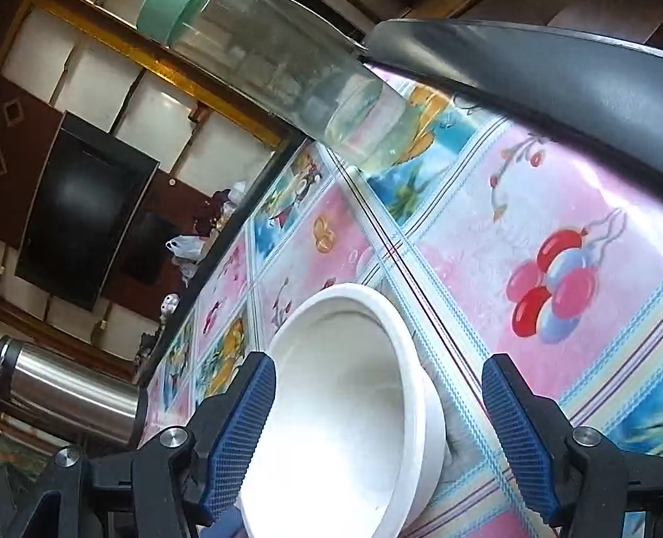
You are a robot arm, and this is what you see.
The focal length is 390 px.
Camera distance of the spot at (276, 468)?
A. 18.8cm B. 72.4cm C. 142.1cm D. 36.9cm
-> A. 18.8cm
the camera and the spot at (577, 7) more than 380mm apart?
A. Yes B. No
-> A. Yes
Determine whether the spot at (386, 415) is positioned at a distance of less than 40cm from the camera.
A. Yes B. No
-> A. Yes
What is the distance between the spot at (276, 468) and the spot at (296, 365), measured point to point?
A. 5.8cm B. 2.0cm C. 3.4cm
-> A. 5.8cm
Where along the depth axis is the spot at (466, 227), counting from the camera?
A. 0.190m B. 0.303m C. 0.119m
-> A. 0.190m
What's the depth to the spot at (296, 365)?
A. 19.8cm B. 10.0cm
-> A. 19.8cm
